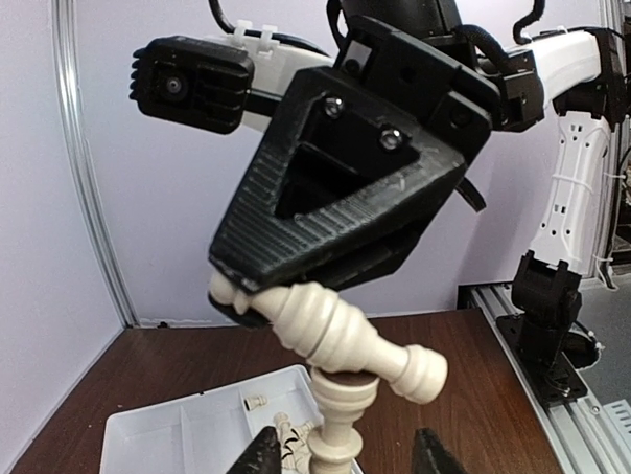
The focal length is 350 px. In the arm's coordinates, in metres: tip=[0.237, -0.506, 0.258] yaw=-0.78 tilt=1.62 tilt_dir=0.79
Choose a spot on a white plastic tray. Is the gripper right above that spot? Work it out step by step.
White plastic tray: pixel (168, 452)
Going straight down, the gripper lands at: (347, 444)
Offset right in the image ≈ -0.250 m
Offset up in the image ≈ 0.170 m (as if seen from straight overhead; perspective puts the point's pixel below the landing spot)
Image right, in the arm's axes = (cos(yaw), sin(yaw)) = (cos(-0.78), sin(-0.78)) = (0.711, -0.703)
Image up, in the arm's axes = (-sin(yaw), cos(yaw)) = (0.703, 0.711)
Move = offset right × image right + offset up × image up = -0.250 × (0.711, -0.703) + 0.170 × (0.703, 0.711) = (-0.058, 0.297) m
Goal = tip + move = (0.237, -0.506) + (-0.058, 0.297) = (0.179, -0.209) m
Length of the move = √((-0.058)² + 0.297²) = 0.303 m
Lined up (within 0.02 m)? 0.303 ≥ 0.02, so no
